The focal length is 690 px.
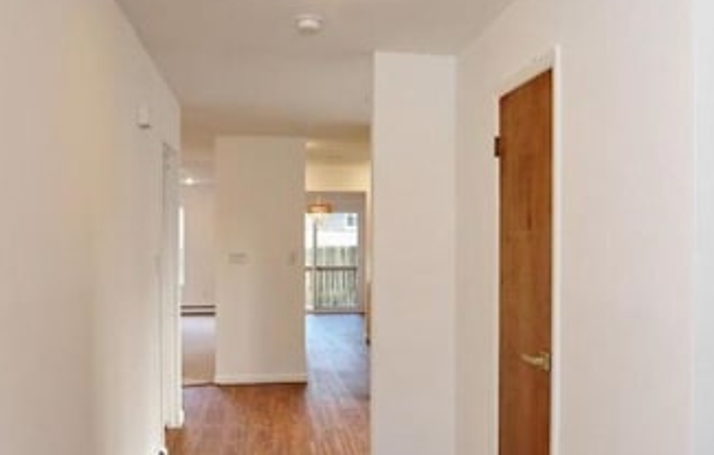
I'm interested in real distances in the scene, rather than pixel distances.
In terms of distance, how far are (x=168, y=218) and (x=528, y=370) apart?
293 centimetres

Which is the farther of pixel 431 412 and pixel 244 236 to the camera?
pixel 244 236

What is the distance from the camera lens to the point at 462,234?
365 cm

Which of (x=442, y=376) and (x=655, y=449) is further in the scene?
(x=442, y=376)

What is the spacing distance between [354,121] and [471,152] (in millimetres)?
2409

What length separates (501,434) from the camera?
3.09 meters

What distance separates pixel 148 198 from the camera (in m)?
3.81

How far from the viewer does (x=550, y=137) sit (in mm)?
2574

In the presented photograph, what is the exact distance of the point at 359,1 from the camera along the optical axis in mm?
2952

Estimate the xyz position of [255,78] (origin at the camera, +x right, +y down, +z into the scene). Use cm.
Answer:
(-60, -91, 433)

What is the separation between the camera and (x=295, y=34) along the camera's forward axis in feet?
11.3

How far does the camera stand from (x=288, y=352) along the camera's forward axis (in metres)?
6.61

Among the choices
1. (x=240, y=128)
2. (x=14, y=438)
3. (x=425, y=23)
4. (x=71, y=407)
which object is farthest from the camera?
(x=240, y=128)

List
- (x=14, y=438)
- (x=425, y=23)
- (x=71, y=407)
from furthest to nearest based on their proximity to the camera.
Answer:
(x=425, y=23) > (x=71, y=407) > (x=14, y=438)

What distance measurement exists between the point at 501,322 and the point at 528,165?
2.41ft

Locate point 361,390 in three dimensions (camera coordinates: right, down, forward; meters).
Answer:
(0.06, 1.47, 6.26)

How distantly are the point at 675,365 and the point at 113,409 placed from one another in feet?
7.14

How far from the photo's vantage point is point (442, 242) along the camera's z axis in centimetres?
375

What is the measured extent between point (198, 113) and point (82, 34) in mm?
3077

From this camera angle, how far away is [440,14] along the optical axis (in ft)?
10.1

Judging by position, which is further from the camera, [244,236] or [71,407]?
[244,236]

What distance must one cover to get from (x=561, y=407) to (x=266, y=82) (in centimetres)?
283

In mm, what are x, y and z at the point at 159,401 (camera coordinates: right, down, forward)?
(-1125, 1003, 4094)
